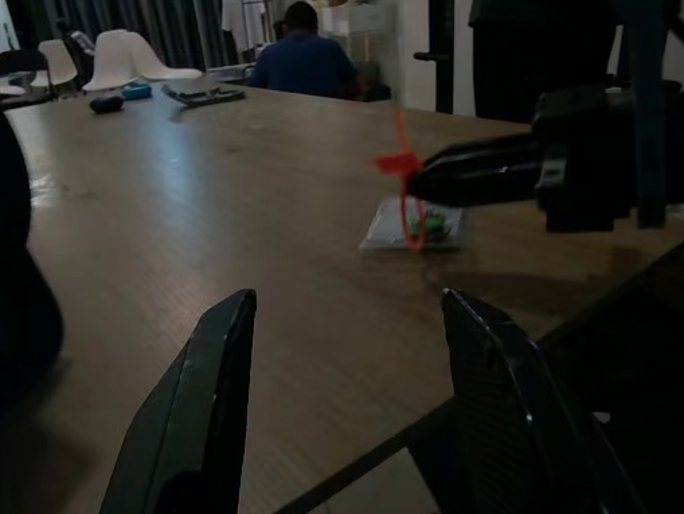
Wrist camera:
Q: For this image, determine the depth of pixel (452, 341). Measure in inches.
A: Estimated at 4 inches.
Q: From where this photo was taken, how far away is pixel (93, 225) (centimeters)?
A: Maybe 44 centimeters.
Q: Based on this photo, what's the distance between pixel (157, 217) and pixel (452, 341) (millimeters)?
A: It's about 387 millimeters.
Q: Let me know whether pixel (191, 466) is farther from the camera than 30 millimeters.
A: yep
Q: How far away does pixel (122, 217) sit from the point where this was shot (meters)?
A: It's 0.46 meters away.
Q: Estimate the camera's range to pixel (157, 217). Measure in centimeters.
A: It's roughly 45 centimeters from the lens.
